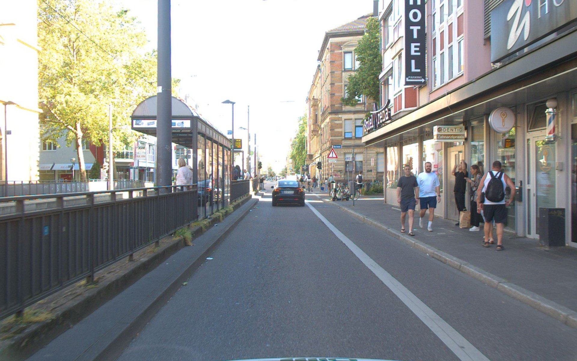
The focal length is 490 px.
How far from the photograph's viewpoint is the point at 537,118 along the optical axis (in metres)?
11.2

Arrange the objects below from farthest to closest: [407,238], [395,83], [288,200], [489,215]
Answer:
1. [288,200]
2. [395,83]
3. [407,238]
4. [489,215]

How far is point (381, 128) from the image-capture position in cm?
2393

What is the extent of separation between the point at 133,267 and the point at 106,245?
0.83m

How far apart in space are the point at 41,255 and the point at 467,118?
1301 centimetres

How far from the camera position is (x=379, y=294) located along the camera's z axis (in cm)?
658

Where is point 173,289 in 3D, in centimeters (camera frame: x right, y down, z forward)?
(-154, 138, 626)

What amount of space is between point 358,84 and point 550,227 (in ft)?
107

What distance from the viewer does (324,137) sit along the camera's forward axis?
63659mm

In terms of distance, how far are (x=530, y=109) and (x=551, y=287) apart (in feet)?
18.5

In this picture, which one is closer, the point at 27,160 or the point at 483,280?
the point at 483,280

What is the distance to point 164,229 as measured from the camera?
8513 mm

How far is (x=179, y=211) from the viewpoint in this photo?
970cm

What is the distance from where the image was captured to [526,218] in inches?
443

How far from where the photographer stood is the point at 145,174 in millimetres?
69201

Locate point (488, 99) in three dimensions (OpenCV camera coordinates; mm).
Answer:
(4410, -1674, 10953)

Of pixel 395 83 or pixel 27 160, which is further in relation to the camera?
pixel 27 160

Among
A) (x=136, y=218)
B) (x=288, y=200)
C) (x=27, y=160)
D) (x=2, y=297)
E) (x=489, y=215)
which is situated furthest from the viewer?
(x=27, y=160)

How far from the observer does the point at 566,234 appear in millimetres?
9547

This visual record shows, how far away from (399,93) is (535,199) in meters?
11.0

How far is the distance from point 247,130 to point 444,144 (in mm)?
22000

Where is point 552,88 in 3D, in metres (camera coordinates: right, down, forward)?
(4.98, -1.63, 9.32)

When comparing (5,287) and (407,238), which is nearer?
(5,287)
